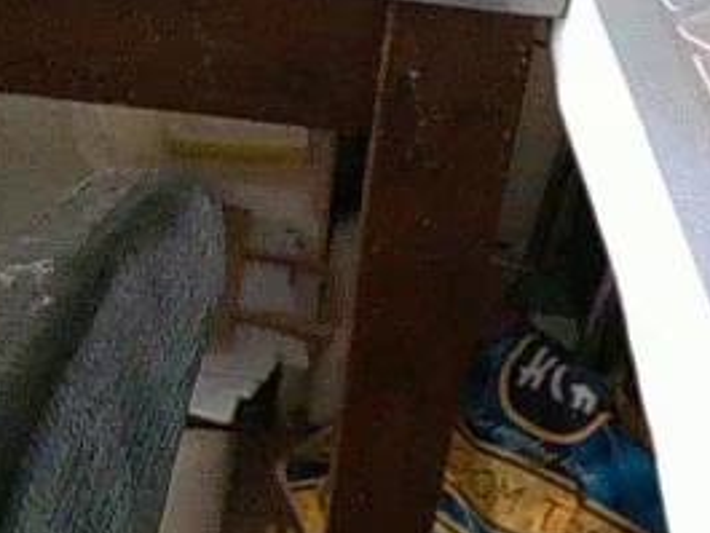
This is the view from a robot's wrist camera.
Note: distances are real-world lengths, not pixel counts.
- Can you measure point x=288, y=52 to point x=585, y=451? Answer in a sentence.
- My estimate is 0.552 m.
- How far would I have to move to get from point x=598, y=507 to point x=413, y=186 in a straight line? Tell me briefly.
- Estimated: 0.478 m.
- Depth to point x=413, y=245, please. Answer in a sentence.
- It's about 0.474 m away.
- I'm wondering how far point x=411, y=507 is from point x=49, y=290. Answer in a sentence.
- My estimate is 0.524 m.
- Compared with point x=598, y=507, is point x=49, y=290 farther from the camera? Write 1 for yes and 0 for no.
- 0
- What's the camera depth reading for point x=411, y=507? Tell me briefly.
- Somewhere near 0.581 m.
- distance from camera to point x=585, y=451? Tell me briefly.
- Close to 0.885 m.
